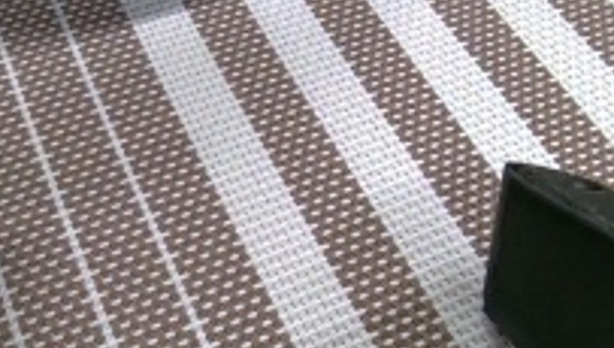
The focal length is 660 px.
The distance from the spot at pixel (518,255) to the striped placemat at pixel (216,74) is 0.06 metres.
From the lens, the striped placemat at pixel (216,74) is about 0.12 metres away.
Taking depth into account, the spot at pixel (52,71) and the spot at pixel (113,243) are 0.04 metres apart.
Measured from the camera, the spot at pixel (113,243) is 0.10 metres away.
